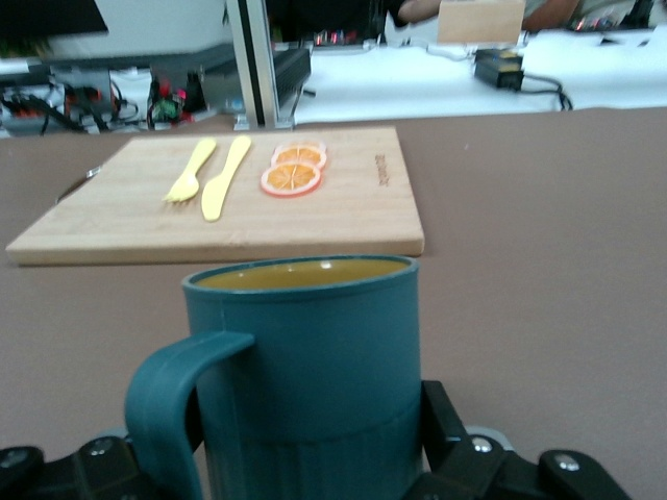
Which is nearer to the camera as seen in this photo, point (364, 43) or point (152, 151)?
point (152, 151)

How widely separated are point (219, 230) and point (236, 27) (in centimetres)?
29.2

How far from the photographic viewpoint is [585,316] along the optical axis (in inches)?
9.77

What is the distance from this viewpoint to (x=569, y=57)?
2.691 ft

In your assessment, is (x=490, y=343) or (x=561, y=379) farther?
(x=490, y=343)

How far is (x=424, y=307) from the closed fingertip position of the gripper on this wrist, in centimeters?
12.1

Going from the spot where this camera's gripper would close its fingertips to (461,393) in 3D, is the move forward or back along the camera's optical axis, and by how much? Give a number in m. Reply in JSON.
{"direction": "forward", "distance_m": 0.045}

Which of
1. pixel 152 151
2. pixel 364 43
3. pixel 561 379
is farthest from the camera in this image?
pixel 364 43

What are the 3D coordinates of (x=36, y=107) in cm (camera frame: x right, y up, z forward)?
(-44.6, 21.8, 59.6)

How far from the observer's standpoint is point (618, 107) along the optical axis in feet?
1.836

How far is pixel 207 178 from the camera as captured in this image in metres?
0.390

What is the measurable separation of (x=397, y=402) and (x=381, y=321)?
0.087ft

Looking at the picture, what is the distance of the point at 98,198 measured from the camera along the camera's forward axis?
14.87 inches

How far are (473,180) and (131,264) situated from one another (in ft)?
1.049

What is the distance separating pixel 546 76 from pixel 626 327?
0.632 metres

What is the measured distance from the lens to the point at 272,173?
382 mm

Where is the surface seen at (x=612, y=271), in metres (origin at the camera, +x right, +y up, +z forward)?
(0.193, -0.012, 0.280)

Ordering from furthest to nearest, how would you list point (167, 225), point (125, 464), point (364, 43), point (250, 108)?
point (364, 43)
point (250, 108)
point (167, 225)
point (125, 464)

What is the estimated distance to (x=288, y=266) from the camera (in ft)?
0.559

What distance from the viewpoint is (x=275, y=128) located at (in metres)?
0.543

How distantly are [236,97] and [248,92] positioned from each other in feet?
0.467

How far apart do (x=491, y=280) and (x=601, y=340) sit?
2.89 inches

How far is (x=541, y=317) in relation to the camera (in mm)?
249

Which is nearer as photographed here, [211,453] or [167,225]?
[211,453]

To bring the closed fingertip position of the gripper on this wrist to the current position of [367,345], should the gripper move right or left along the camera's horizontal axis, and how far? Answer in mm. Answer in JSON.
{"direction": "right", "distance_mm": 18}

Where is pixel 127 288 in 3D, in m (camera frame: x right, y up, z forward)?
(-0.153, -0.025, 0.294)

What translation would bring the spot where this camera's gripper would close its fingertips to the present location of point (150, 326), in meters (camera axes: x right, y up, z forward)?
(-0.110, 0.015, 0.096)
